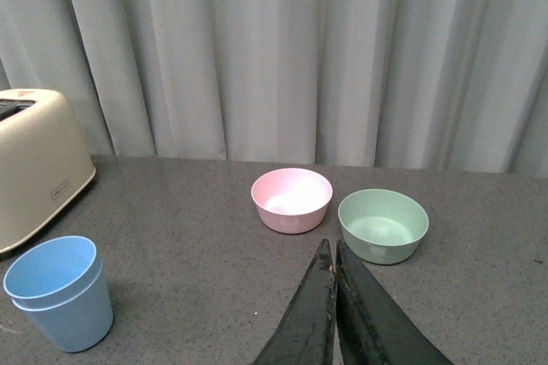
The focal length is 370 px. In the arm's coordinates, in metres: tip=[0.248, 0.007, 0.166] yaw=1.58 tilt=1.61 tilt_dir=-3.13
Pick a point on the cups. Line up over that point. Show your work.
Cups: at (60, 304)
Spot straight below the gripper: below the picture
Error right in the picture ≈ -0.221 m
Error up in the picture ≈ 0.147 m
Picture right, in the arm's axes = (cos(yaw), sin(yaw)) = (cos(1.58), sin(1.58)) = (-0.009, 1.000)
Picture up, in the arm's axes = (-sin(yaw), cos(yaw)) = (-1.000, -0.009)
Move = error right × picture right + error up × picture up = -0.221 × (-0.009, 1.000) + 0.147 × (-1.000, -0.009) = (-0.145, -0.222) m
Goal = tip + move = (0.248, 0.007) + (-0.145, -0.222) = (0.103, -0.215) m
Distance to move = √((-0.145)² + (-0.222)²) = 0.265 m
Lined up already (within 0.02 m)? 0.265 ≥ 0.02, so no
